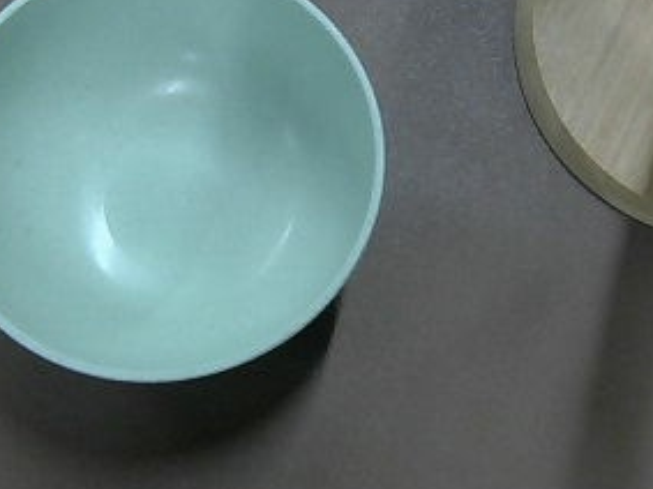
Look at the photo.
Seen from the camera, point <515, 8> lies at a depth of 39.4 cm.
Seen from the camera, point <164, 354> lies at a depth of 33.6 cm.
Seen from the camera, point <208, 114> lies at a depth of 37.4 cm.
